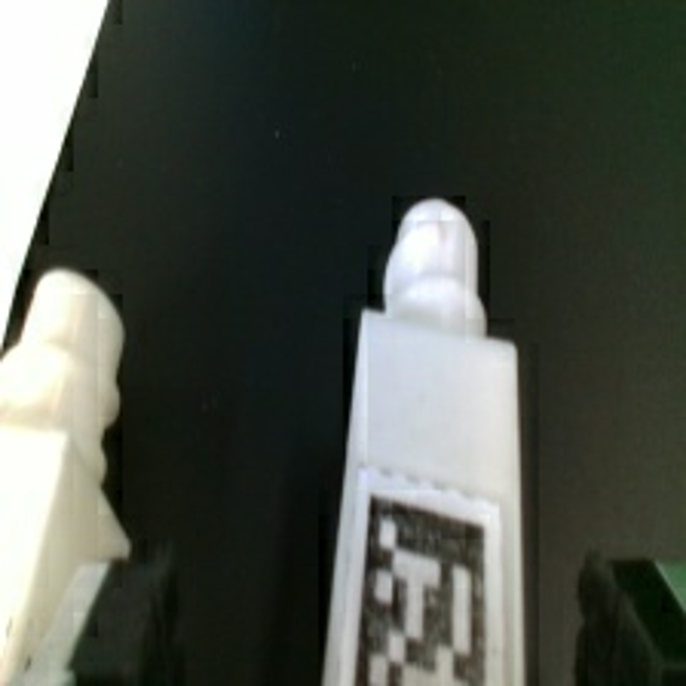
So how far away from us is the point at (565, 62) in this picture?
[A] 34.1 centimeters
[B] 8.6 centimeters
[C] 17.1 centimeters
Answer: [C] 17.1 centimeters
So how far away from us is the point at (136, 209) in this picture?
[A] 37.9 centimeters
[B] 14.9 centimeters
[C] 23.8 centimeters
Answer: [B] 14.9 centimeters
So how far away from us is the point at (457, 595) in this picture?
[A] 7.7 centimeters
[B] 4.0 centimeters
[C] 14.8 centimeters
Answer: [A] 7.7 centimeters
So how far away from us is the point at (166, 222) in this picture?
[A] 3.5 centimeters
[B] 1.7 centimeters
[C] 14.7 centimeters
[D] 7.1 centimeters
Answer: [C] 14.7 centimeters
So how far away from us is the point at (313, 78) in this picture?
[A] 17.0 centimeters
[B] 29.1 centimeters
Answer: [A] 17.0 centimeters
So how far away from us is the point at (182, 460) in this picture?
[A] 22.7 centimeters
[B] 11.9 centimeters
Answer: [B] 11.9 centimeters
